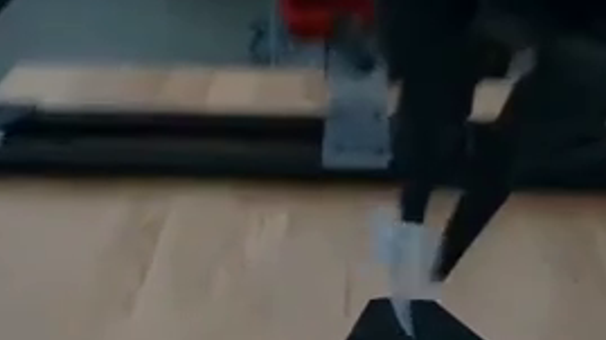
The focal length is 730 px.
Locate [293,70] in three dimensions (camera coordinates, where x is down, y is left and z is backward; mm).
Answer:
(-92, 7, -690)

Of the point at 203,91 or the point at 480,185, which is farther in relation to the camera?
the point at 203,91

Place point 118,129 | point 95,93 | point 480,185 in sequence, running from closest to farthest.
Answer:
point 480,185 < point 118,129 < point 95,93

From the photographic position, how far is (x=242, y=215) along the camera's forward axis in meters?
0.52

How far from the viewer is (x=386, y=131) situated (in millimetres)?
568

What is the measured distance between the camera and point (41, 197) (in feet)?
1.78

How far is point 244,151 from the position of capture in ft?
1.83

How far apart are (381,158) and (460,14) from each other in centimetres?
34.1

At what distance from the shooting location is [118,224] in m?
0.52

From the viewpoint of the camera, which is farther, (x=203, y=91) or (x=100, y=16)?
(x=100, y=16)

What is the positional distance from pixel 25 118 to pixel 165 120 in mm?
111

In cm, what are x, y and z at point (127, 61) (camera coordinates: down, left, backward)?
(-35.2, 57.2, -244.2)

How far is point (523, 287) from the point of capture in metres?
0.46

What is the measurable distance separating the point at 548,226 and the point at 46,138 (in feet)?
1.28

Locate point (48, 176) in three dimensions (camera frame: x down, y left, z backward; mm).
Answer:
(6, 192, -561)

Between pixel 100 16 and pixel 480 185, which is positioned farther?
pixel 100 16

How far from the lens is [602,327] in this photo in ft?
1.41

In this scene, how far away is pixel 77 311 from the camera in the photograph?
448 mm

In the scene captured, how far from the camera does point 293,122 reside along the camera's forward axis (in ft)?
1.92

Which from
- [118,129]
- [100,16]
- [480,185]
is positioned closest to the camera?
[480,185]

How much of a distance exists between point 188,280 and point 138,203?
94mm

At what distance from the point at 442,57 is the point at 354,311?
10.39 inches

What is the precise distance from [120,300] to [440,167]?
0.968ft
